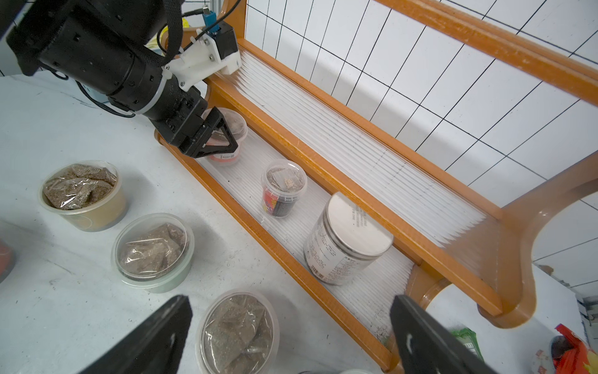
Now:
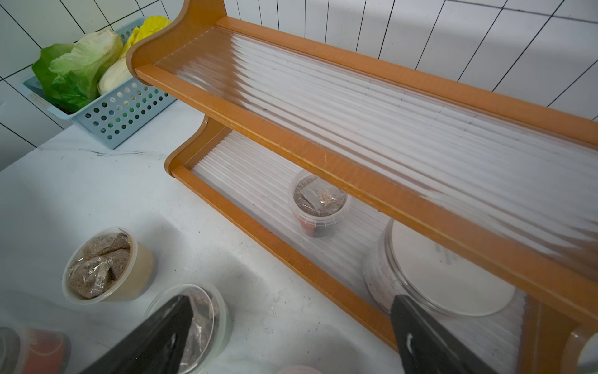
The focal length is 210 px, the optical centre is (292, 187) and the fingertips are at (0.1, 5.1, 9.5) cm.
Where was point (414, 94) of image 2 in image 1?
[368, 136]
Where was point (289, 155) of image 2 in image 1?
[275, 135]
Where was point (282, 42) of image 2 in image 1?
[279, 69]
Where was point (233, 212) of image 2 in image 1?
[210, 181]
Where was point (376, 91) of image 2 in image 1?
[343, 125]
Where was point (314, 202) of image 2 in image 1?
[280, 183]
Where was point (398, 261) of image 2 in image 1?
[331, 223]
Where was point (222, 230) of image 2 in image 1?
[195, 196]
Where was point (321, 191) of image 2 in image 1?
[286, 178]
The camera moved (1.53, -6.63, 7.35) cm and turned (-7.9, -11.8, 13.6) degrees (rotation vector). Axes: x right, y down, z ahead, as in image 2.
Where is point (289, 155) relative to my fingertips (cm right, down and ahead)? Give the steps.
In image 1: (275, 135)
Lens distortion: small
Corrected for the turn = (275, 135) rotated by (7.9, 11.8, -13.6) degrees = (302, 104)
Parallax in y = 104 - 155 = -51 px
Pixels from centre = 104 - 187 = -83 px
Depth = (focal length · move down - pixels from centre · move ahead) / parallax = (210 · (-6.63) - (-83) · 7.35) / (-51) = (-1392.3 - (-610.05)) / (-51) = -782.25 / (-51) = 15.3 cm
Right of the camera ≈ -0.2 cm
Down from the camera ≈ -2.1 cm
From the fingertips = (right, down, depth) - fingertips = (-0.2, -2.1, 15.3) - (0.1, 5.1, 9.5) = (-0.3, -7.2, 5.8) cm
Between the fingers? no
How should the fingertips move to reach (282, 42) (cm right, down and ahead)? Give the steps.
In image 1: (279, 69)
Lens distortion: small, but non-square pixels can throw off triangulation
Depth ≈ 23.9 cm
Right of the camera ≈ -1.1 cm
Down from the camera ≈ -15.3 cm
From the fingertips = (right, down, depth) - fingertips = (-1.1, -15.3, 23.9) - (0.1, 5.1, 9.5) = (-1.2, -20.4, 14.4) cm
Between the fingers? no
